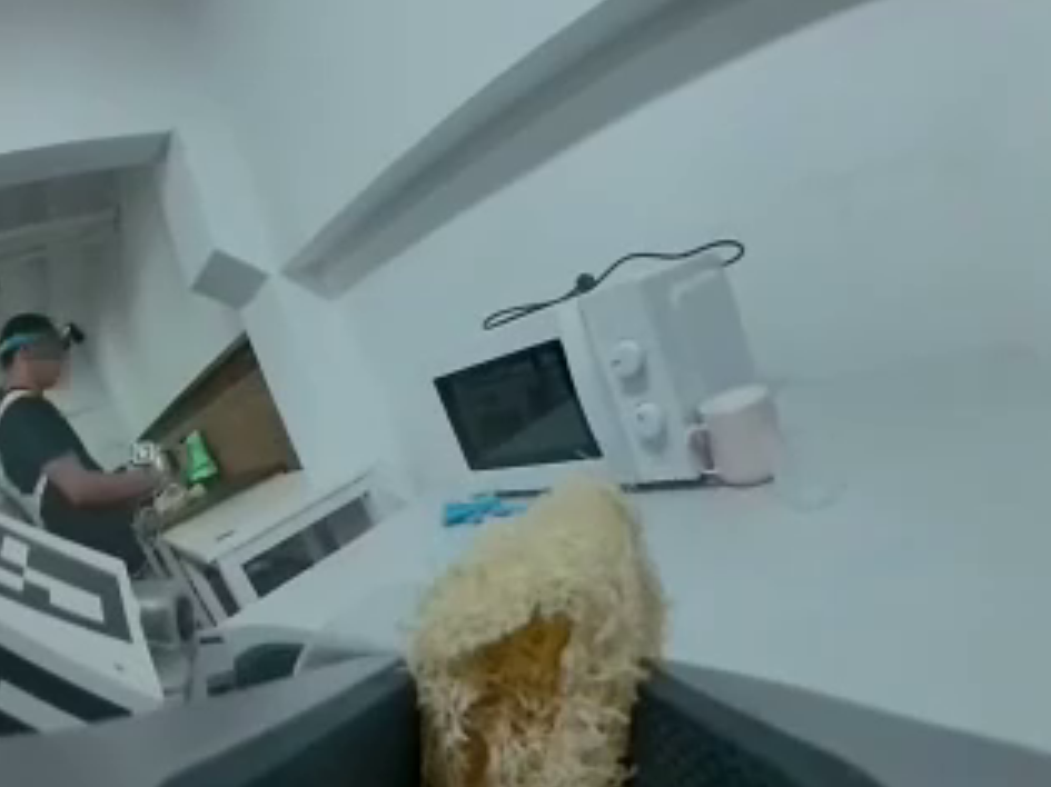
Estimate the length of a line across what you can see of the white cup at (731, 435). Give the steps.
Physical span: about 9.8 cm
Opposite edges: (688, 435), (779, 435)
Apparent span = 779 - 688 = 91 px
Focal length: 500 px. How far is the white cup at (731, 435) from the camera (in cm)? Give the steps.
Depth = focal length * physical span / apparent span = 500 * 9.8 / 91 = 53.8 cm
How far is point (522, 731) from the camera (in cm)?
8.5
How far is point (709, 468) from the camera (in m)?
0.552
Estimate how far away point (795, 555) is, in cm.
37.9
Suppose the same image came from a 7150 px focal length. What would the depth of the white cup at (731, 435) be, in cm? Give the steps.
Depth = focal length * physical span / apparent span = 7150 * 9.8 / 91 = 770.0 cm
